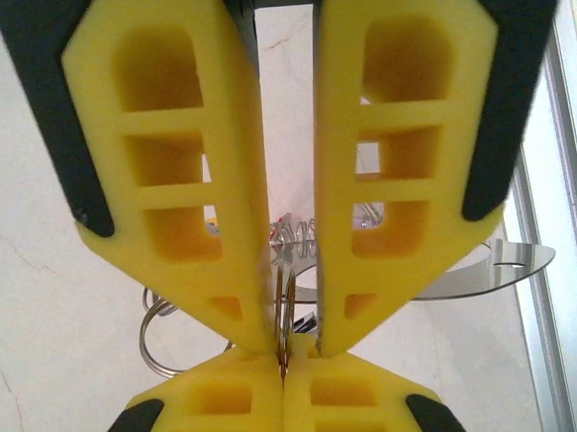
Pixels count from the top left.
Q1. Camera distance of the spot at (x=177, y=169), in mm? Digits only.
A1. 62

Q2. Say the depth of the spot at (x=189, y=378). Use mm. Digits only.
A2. 71

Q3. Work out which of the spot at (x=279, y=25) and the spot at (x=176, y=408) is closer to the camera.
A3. spot at (x=176, y=408)

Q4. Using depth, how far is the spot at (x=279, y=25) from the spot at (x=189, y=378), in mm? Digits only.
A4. 251

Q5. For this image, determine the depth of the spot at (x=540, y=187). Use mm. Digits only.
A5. 243

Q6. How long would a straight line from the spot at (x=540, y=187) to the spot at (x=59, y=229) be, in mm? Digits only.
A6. 353

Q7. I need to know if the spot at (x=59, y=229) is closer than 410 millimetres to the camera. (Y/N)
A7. Y

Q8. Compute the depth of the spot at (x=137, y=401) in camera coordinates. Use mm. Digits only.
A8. 64

